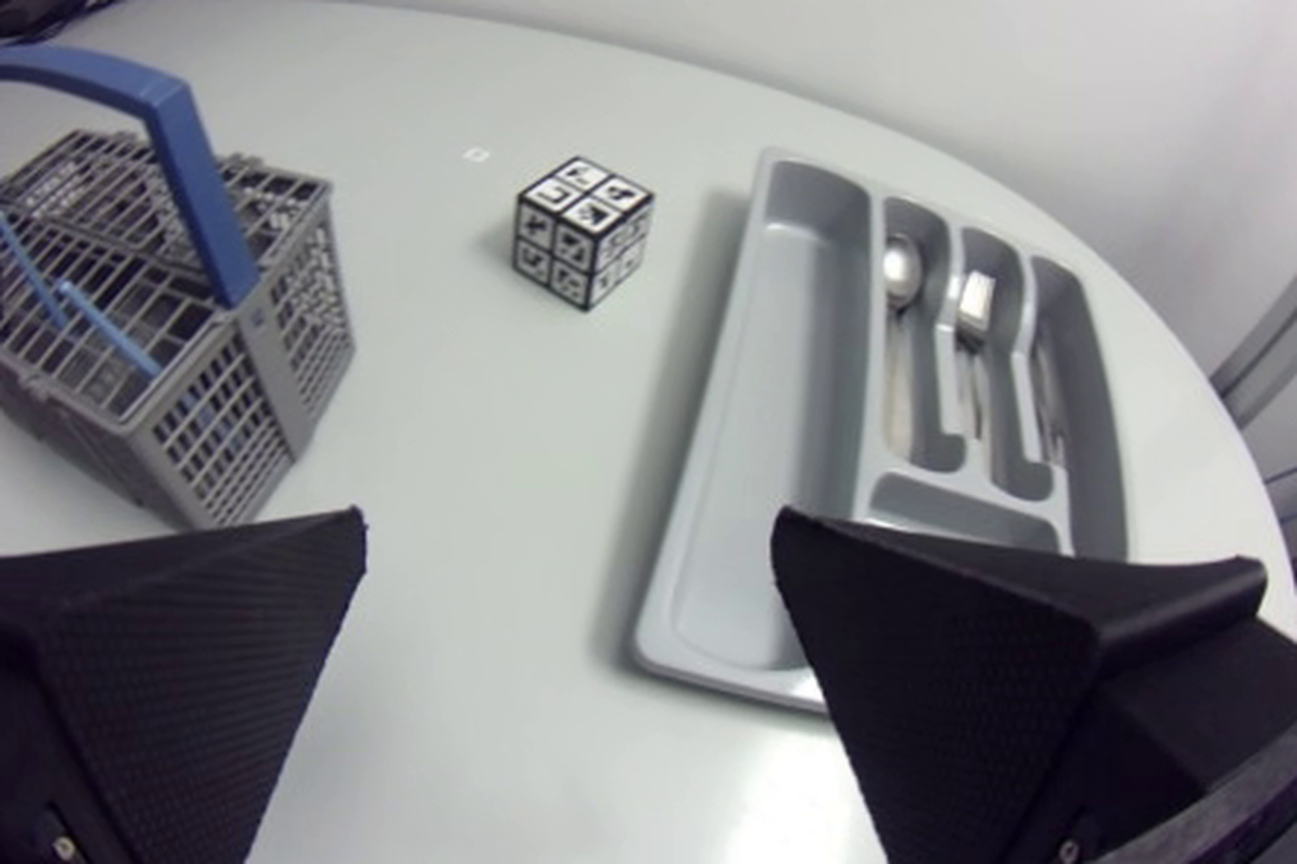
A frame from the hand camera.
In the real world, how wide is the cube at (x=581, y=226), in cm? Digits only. 8.7
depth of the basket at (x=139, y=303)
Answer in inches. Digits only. 9.4
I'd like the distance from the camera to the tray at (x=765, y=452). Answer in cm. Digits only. 35.4
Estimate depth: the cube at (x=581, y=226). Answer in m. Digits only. 0.370
